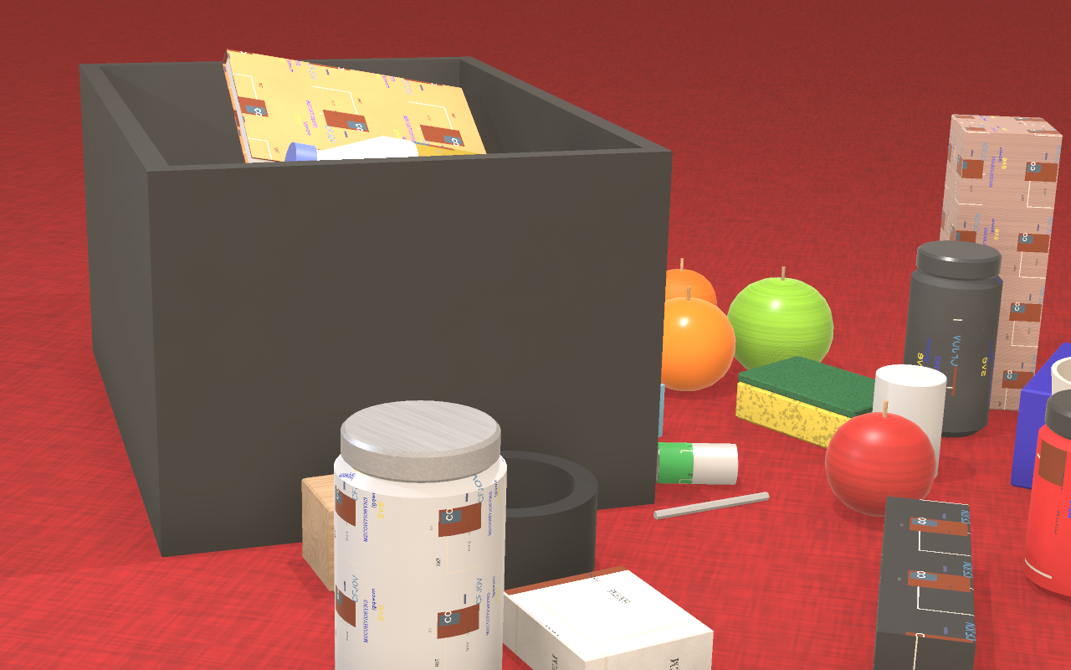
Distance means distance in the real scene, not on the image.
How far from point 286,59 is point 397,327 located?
1.079 feet

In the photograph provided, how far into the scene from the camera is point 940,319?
1.177 metres

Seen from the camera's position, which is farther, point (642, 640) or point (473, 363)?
point (473, 363)

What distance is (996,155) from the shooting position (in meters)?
1.210

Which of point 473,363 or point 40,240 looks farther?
point 40,240

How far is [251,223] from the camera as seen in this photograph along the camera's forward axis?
94.0cm

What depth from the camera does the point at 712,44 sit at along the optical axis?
10.576 ft

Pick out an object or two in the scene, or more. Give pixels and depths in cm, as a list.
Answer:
- jar (956, 327): 117.5 cm
- box (1009, 221): 122.3 cm

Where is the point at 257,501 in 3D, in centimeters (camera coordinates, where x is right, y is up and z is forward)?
(-15.8, -9.4, 98.6)

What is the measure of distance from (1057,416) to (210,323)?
461 mm

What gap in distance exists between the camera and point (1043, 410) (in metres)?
1.096

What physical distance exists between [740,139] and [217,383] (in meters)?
1.431

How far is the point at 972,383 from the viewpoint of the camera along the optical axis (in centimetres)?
118.8

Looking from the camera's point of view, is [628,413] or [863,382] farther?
[863,382]

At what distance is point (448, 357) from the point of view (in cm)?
100.0

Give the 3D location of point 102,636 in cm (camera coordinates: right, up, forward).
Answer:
(-22.0, -15.3, 88.4)

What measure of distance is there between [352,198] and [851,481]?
1.122 feet

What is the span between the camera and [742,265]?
64.94 inches
